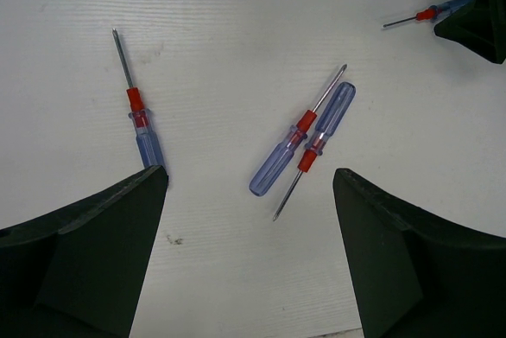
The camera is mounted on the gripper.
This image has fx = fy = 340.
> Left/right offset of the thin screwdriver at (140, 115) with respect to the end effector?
Approximately 10.9 centimetres left.
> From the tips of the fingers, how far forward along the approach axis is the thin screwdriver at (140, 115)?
That'd be 13.1 centimetres.
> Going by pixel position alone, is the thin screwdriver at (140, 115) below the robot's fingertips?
No.
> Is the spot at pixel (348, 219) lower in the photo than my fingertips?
Yes.
